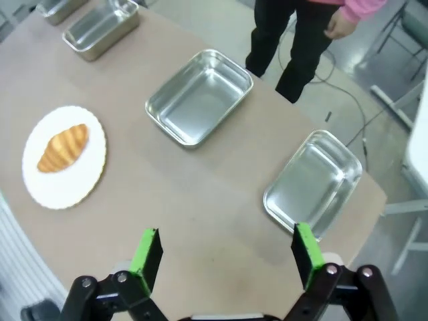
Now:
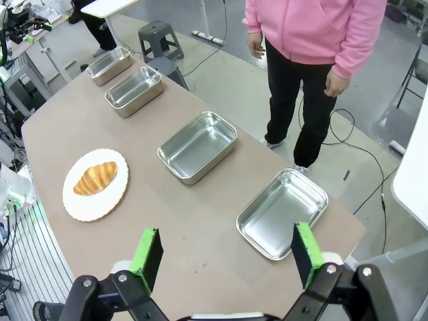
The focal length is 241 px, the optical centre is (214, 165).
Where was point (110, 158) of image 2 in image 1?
[78, 119]
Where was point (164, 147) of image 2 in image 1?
[153, 100]
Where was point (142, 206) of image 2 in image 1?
[131, 181]
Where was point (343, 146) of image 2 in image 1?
[324, 85]
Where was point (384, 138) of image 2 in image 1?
[365, 81]
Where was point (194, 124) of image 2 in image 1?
[190, 67]
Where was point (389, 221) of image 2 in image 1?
[370, 166]
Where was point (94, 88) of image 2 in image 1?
[48, 29]
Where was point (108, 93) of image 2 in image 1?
[67, 33]
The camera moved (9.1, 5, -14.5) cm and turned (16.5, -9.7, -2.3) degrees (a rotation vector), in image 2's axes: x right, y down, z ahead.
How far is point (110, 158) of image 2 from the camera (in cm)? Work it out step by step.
Match in image 1: (78, 119)
Lens distortion: too large to triangulate
Estimated depth: about 64.4 cm
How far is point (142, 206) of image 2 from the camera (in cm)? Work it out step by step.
Match in image 1: (131, 181)
Lens distortion: small
Corrected for the turn = (131, 181) rotated by (-16.5, 9.7, 2.3) degrees = (169, 249)
Disparity in y = 249 - 206 = 43 px
Pixels from centre = 249 - 165 = 84 px
Depth = (focal length * move down - pixels from centre * move ahead) / disparity = (241 * 5 - 84 * (-14.5)) / 43 = (1205 - (-1218)) / 43 = 2423 / 43 = 56.3 cm
